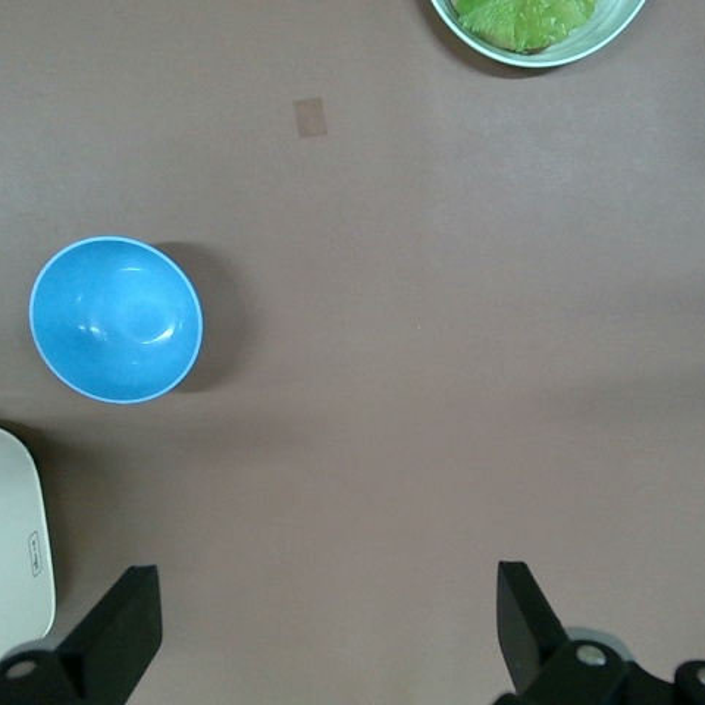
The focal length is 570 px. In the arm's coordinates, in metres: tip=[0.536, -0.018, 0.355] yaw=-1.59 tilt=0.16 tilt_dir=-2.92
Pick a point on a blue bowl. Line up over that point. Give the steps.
Blue bowl: at (116, 315)
Where the gripper would land: (339, 331)
Offset right in the picture ≈ -0.192 m
Offset up in the picture ≈ 0.022 m
Picture right, in the arm's axes = (cos(yaw), sin(yaw)) = (cos(-1.59), sin(-1.59)) = (-0.019, -1.000)
Picture up, in the arm's axes = (-sin(yaw), cos(yaw)) = (1.000, -0.019)
Move = offset right × picture right + offset up × picture up = -0.192 × (-0.019, -1.000) + 0.022 × (1.000, -0.019) = (0.026, 0.192) m
Goal = tip + move = (0.536, -0.018) + (0.026, 0.192) = (0.562, 0.174) m
Distance to move = √(0.026² + 0.192²) = 0.194 m
Lined up already (within 0.02 m)? 0.194 ≥ 0.02, so no
